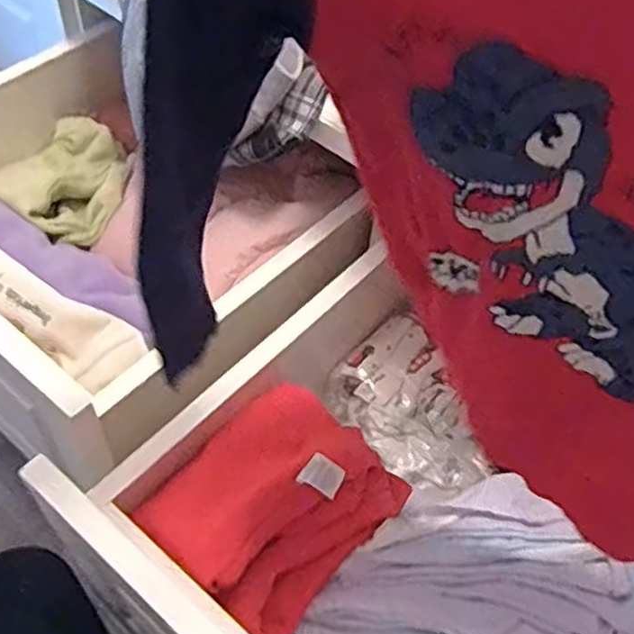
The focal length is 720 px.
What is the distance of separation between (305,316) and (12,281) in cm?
28.4

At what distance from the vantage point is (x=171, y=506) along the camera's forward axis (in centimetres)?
56.0

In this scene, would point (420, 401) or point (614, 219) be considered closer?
point (614, 219)

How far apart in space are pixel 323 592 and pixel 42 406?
28.6 cm

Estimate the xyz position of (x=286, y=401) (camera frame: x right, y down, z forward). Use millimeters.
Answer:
(-27, 76, 645)

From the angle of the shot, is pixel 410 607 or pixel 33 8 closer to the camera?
pixel 410 607

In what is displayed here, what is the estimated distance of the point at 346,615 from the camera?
1.727 feet

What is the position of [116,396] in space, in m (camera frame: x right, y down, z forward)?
(-0.168, 0.067, 0.596)

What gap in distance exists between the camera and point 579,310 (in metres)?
0.372

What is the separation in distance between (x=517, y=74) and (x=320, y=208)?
47.7 cm

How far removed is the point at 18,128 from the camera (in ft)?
2.868

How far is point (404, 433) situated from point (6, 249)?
44.1 cm

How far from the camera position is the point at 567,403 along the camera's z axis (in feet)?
1.380

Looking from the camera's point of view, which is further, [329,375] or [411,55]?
[329,375]

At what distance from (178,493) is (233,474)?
0.047m

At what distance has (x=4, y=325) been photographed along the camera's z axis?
511 mm

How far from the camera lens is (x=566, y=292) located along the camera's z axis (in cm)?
36.7

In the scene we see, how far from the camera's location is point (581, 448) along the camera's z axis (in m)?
0.433

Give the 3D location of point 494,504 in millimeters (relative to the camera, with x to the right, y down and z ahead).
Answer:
(148, 157, 594)

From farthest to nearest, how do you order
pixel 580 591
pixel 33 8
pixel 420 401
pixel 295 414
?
pixel 33 8
pixel 420 401
pixel 295 414
pixel 580 591

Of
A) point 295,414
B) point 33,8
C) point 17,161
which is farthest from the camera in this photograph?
point 33,8

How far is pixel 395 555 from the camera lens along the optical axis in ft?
1.855

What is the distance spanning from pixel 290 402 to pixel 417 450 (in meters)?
0.168
